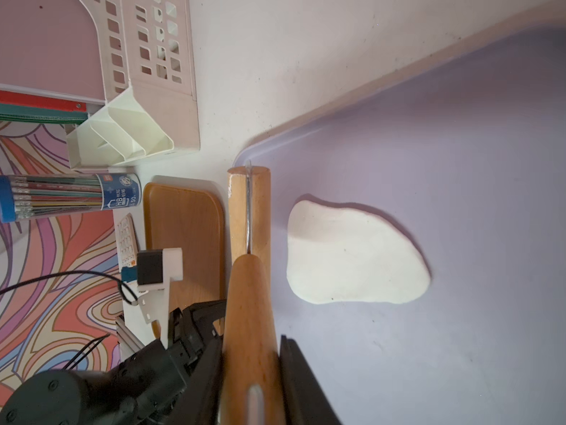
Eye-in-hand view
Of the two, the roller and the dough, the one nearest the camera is the roller.
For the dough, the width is 7.8 centimeters.
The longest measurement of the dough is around 12.1 centimeters.
